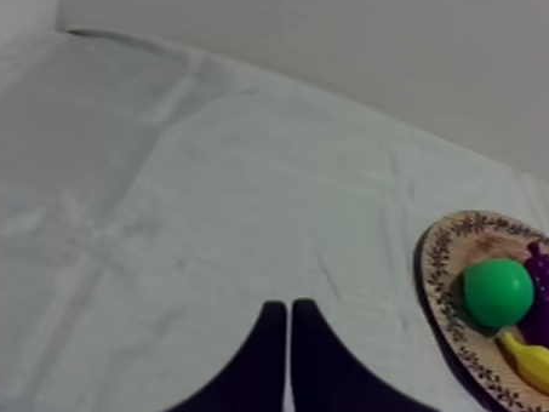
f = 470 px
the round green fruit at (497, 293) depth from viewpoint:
0.356 meters.
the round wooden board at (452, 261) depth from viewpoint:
0.438 meters.
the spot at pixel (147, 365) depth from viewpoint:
0.295 meters.
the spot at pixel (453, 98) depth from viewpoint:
0.626 meters.
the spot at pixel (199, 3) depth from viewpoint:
0.621 meters.
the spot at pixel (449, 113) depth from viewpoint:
0.639 meters.
